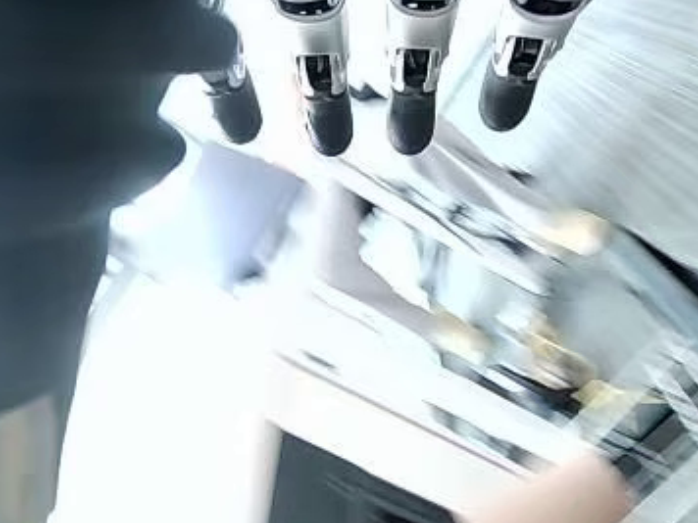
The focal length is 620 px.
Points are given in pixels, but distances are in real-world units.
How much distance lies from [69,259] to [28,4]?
2.9cm

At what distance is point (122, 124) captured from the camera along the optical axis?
6.6cm

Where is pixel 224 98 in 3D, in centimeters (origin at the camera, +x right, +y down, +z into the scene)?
(-3.5, -4.6, 17.4)

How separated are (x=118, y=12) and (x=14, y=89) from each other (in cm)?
1.2

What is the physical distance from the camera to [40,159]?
6.1cm

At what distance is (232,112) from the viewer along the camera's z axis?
7.14 inches

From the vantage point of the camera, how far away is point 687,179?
1.121 m

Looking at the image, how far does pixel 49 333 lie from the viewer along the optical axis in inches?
3.25

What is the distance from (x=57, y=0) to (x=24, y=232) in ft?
0.078

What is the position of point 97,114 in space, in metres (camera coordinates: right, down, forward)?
(-0.025, -0.015, 0.063)

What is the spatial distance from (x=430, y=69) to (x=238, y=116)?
0.064 meters

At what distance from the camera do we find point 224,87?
0.541ft

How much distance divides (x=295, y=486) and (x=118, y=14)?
55.3 cm

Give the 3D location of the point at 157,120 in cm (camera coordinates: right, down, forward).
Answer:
(-2.2, -1.6, 7.1)

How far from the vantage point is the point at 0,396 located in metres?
0.089

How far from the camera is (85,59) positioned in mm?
59

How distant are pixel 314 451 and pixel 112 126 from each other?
1.897ft

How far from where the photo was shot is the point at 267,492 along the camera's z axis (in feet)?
1.784
